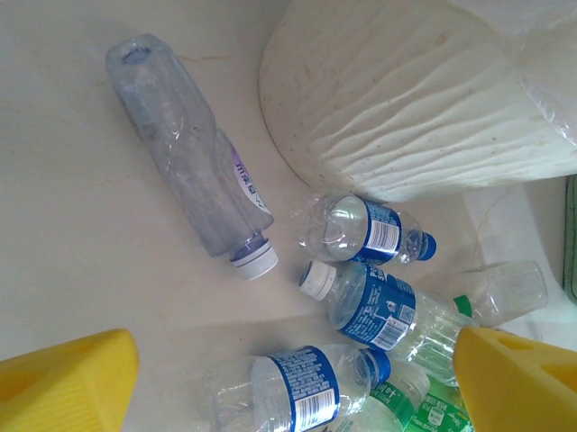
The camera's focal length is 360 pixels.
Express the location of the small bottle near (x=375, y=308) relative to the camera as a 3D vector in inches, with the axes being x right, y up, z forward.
[2.7, -2.9, 10.9]
